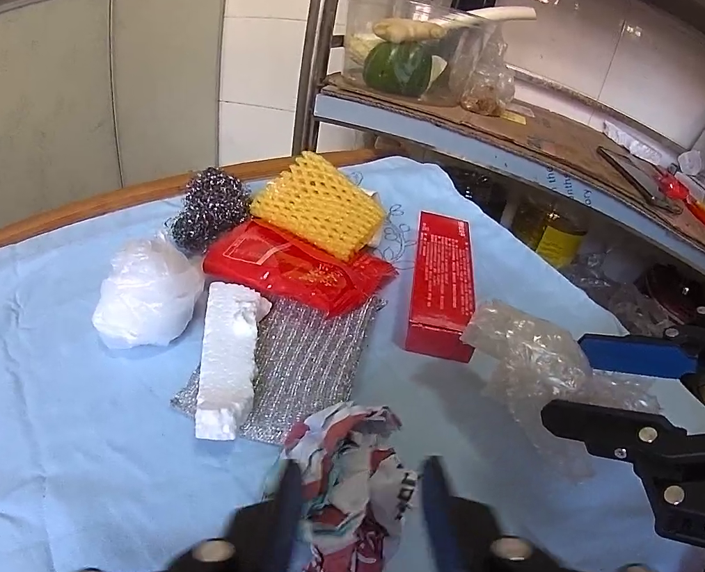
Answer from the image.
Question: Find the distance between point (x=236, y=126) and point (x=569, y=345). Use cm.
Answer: Approximately 115.7 cm

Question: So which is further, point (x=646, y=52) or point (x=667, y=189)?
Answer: Point (x=646, y=52)

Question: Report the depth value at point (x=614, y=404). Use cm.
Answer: Approximately 16.3 cm

